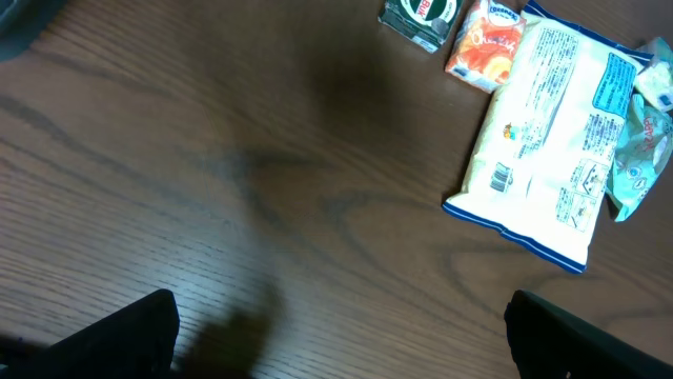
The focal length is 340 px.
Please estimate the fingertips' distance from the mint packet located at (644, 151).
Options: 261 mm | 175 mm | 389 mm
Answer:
389 mm
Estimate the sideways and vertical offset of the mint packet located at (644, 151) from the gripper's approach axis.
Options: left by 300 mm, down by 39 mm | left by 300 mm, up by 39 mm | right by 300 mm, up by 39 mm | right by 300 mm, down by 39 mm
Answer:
right by 300 mm, down by 39 mm
